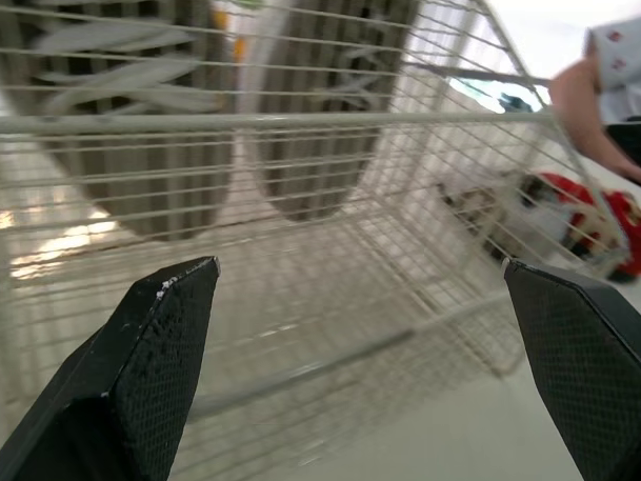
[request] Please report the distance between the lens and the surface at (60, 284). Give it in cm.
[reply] 23 centimeters
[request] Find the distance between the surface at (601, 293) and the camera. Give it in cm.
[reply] 7 centimeters
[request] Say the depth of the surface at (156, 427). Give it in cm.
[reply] 7 centimeters
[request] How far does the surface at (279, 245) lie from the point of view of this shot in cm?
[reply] 31 centimeters
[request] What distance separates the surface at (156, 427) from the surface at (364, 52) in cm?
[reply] 22 centimeters
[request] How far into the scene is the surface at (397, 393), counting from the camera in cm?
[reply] 23 centimeters
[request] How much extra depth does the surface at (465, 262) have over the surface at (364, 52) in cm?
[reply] 12 centimeters
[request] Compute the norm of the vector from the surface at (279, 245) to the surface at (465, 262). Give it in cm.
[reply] 16 centimeters
